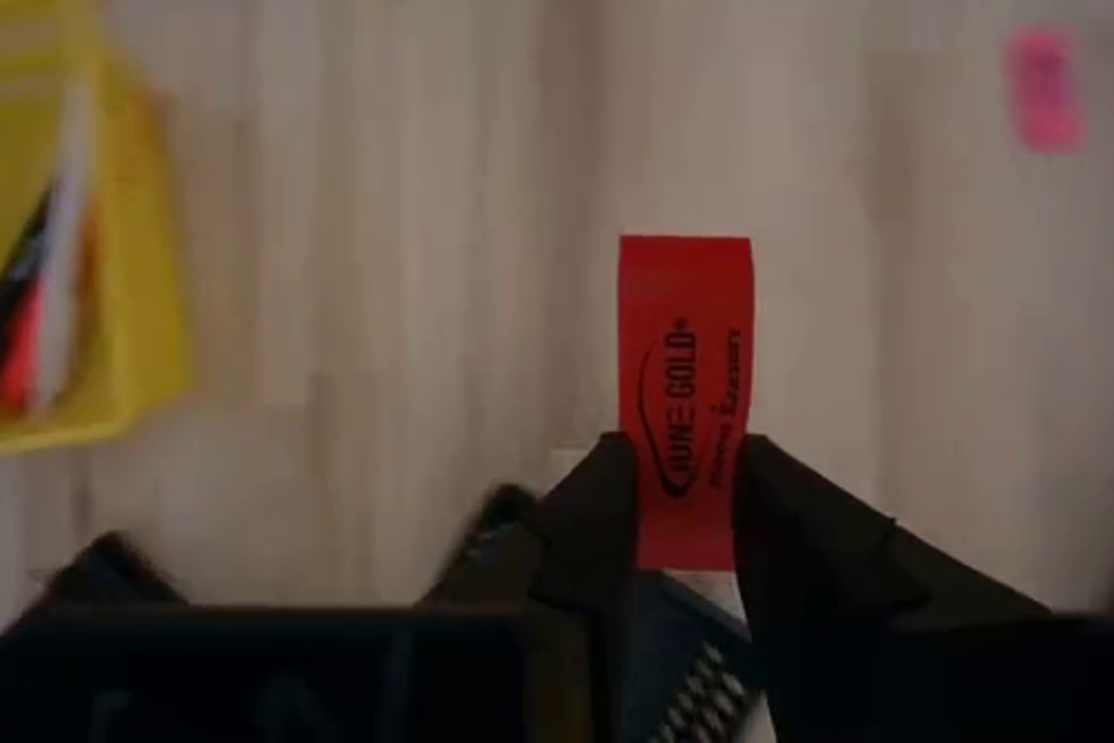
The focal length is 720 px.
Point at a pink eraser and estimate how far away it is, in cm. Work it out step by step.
Pixel: (1041, 63)
Edge pixels: (1035, 30), (1053, 153)
Span in pixels = √((1053 - 1035)² + (153 - 30)²) = 124 px
Actual span ≈ 5.3 cm
Distance = focal length · actual span / span in pixels = 720 · 5.3 / 124 = 30.8 cm
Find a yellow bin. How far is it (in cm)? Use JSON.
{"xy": [10, 41], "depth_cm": 25.3}
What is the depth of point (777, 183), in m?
0.298
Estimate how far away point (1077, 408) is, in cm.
29.8
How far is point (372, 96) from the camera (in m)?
0.294
